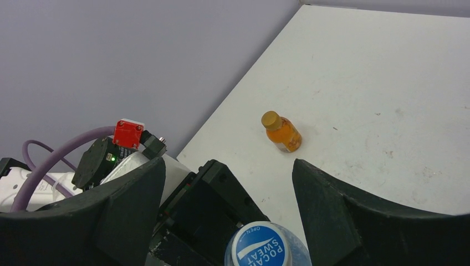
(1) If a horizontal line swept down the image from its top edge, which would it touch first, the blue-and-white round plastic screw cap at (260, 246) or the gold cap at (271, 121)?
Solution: the gold cap
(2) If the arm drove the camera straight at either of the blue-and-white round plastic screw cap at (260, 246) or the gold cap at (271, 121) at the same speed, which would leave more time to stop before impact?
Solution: the gold cap
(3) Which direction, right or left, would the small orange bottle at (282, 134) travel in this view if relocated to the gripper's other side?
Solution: left
